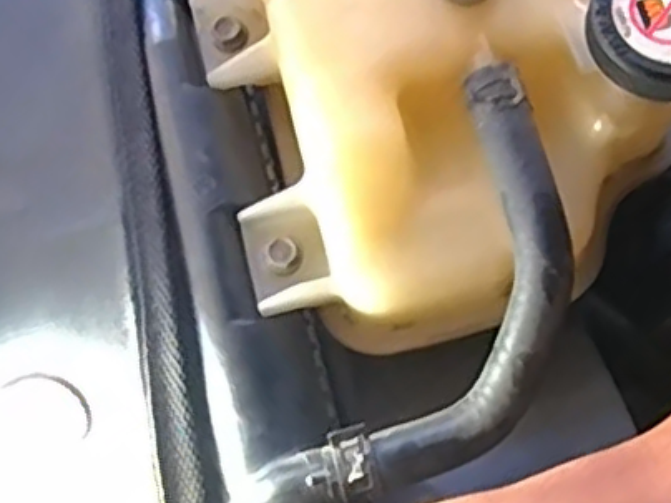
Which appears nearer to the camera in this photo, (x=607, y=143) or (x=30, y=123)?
(x=607, y=143)

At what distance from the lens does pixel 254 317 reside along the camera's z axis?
0.321m

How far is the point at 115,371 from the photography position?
323 mm

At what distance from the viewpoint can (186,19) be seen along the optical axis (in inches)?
14.16

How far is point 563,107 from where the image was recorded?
315mm

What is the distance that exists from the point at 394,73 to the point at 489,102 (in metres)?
0.034

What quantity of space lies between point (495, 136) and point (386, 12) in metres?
0.057

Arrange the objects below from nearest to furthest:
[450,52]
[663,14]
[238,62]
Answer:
[663,14] → [450,52] → [238,62]

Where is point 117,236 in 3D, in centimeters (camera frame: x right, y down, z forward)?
(-7.5, -0.5, 33.7)

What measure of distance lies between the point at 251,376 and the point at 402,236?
6.8cm

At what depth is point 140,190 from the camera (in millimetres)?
339

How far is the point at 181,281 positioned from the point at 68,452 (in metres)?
0.065

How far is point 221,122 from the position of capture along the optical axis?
34.5 cm

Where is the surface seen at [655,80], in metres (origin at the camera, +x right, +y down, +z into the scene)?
(0.100, -0.054, 0.282)

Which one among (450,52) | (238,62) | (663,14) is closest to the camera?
(663,14)

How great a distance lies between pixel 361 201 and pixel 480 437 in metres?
0.087

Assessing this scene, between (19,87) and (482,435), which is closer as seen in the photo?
(482,435)

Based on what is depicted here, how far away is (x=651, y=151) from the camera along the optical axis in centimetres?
35.1

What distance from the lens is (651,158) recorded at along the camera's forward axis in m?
0.351

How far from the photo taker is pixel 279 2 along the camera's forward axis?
1.050 ft

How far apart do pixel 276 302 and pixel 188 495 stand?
0.222 feet

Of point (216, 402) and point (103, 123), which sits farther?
point (103, 123)

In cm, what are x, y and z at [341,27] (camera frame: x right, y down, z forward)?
(0.2, -7.5, 31.2)
